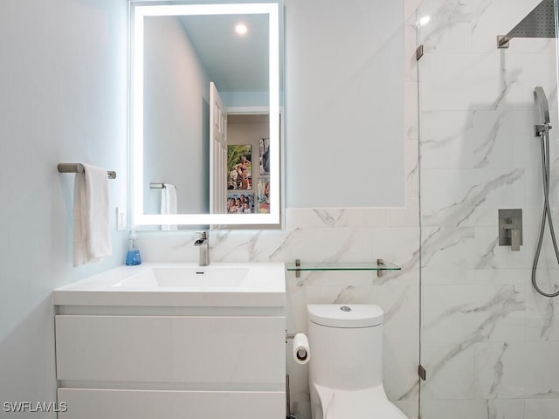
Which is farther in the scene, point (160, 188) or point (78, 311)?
point (160, 188)

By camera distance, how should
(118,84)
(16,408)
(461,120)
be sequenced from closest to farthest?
(16,408) < (461,120) < (118,84)

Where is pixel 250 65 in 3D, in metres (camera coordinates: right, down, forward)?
(-0.14, -0.71, 1.50)

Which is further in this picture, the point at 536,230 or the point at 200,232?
the point at 200,232

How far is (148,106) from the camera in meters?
1.52

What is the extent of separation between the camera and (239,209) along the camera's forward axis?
1511 mm

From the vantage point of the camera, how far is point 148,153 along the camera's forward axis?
153cm

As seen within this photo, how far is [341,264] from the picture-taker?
1.48 meters

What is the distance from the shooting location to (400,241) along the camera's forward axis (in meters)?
1.51

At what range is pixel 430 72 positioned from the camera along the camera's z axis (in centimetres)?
141

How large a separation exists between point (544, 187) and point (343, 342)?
889mm

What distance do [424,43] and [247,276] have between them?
1358 mm

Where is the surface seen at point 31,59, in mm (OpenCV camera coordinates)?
(-744, -450, 918)

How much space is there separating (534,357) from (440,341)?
0.49 meters

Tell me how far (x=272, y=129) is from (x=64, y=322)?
1.13 metres

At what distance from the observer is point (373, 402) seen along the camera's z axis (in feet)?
3.92

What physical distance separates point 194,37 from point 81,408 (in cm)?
162

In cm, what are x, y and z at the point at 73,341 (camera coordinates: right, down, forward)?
(-68, 43, 100)

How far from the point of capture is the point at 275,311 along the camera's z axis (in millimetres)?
1003

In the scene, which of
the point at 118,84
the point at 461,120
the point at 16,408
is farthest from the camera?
the point at 118,84

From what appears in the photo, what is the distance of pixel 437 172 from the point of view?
54.0 inches

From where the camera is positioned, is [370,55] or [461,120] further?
[370,55]

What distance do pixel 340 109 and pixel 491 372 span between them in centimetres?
124
